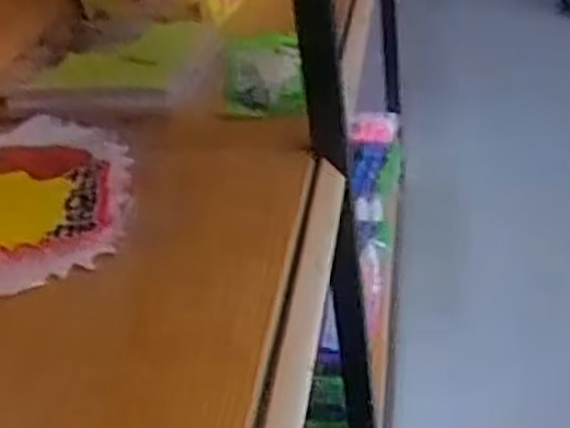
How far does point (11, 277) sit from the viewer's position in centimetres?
62.6

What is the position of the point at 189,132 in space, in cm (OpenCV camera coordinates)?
(-8.4, -7.4, 78.2)

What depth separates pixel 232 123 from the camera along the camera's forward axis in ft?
2.63

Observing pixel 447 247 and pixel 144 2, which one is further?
pixel 447 247

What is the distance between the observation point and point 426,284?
70.35 inches

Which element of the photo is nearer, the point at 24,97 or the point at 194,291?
the point at 194,291

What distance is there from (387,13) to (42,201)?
4.601ft

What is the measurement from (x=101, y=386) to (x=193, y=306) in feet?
0.26

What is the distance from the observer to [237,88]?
84.9cm

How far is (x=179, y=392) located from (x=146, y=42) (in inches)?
18.50

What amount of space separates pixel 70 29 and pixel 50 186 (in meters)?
0.30

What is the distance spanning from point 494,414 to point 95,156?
150.3 centimetres

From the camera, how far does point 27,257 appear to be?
0.63 metres

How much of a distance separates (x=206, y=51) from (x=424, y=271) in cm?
100.6

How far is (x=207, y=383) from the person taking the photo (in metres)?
0.52

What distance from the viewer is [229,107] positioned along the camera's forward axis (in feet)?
2.71

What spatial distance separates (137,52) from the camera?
2.884ft

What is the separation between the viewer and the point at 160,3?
100.7 centimetres

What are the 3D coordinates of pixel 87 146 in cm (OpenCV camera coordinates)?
(-16.2, -5.6, 73.7)

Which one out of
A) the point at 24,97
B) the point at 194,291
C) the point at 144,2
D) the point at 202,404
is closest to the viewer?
the point at 202,404

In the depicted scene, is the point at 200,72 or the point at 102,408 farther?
the point at 200,72

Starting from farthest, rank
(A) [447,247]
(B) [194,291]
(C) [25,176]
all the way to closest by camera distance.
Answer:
(A) [447,247]
(C) [25,176]
(B) [194,291]

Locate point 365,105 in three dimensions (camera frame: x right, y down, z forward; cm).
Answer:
(17.7, -23.5, 178.7)
